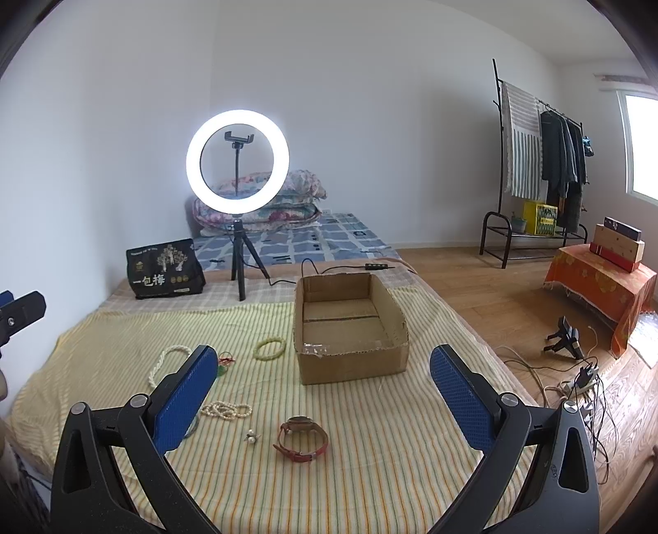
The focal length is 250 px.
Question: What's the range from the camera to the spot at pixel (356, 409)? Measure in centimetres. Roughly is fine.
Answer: About 30cm from the camera.

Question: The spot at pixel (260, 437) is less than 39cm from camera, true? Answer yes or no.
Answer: Yes

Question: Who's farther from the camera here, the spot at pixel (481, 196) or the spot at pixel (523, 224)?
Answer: I think the spot at pixel (481, 196).

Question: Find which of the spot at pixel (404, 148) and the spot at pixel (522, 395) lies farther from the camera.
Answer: The spot at pixel (404, 148) is the more distant one.

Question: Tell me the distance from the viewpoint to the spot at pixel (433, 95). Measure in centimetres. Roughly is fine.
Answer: The depth is 152cm.

